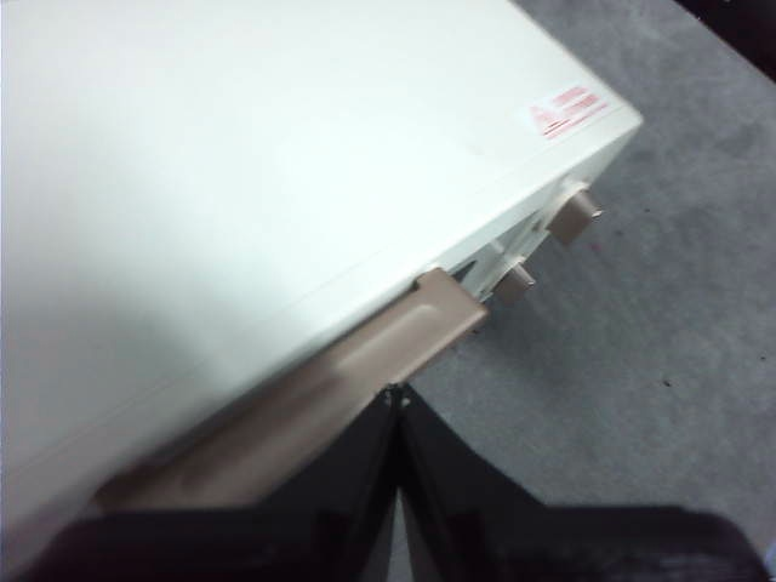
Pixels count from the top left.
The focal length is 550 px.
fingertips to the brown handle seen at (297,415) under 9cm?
yes
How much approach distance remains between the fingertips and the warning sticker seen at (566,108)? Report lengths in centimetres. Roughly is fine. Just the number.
17
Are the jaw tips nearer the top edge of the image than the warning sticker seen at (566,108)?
no
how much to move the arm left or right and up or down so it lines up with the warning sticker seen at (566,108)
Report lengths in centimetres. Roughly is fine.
8 to the right / 6 up
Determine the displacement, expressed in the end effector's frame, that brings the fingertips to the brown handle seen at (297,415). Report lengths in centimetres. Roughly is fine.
3 to the left / 2 down / 4 forward
